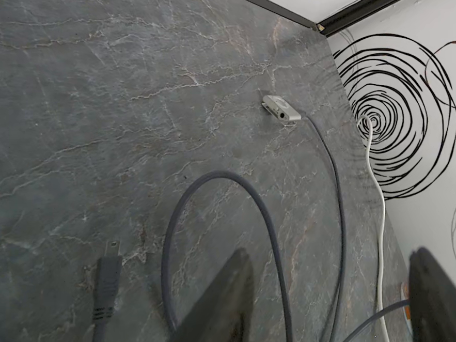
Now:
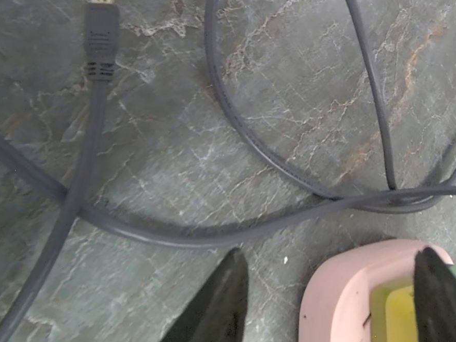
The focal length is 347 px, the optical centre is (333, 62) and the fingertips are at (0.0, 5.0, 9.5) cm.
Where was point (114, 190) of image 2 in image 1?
out of view
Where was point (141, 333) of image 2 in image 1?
out of view
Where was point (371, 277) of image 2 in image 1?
out of view
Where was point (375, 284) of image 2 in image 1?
out of view
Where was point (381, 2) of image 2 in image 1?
[274, 208]
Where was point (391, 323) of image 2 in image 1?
out of view
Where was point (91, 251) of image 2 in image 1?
out of view
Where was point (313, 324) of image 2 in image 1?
out of view
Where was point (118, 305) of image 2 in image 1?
out of view
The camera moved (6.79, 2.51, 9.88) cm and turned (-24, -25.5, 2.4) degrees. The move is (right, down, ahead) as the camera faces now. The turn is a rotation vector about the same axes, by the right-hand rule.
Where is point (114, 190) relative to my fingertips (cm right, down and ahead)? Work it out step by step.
In image 1: out of view, so can't triangulate
Depth: about 13.6 cm
Right of the camera: about -8.6 cm
Down from the camera: about 4.7 cm
From the fingertips = (right, down, depth) - fingertips = (-8.6, 4.7, 13.6) - (0.0, 5.0, 9.5) = (-8.6, -0.3, 4.1) cm
Between the fingers? no
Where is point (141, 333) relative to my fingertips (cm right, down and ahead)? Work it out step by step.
In image 1: out of view, so can't triangulate
Depth: about 13.3 cm
Right of the camera: about -7.3 cm
Down from the camera: about 9.7 cm
From the fingertips = (right, down, depth) - fingertips = (-7.3, 9.7, 13.3) - (0.0, 5.0, 9.5) = (-7.3, 4.7, 3.8) cm
Between the fingers? no
